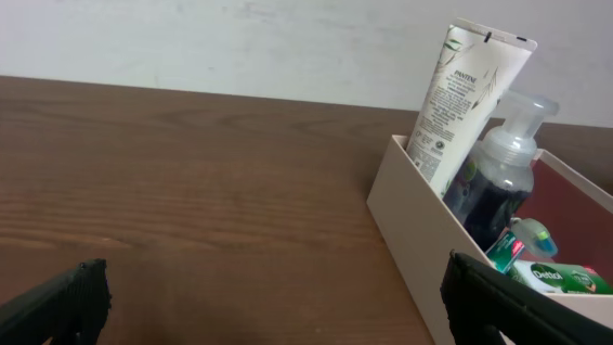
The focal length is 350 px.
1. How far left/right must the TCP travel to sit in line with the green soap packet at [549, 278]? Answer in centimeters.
24.8 centimeters to the right
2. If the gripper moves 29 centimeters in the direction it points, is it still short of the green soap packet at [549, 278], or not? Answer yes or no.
No
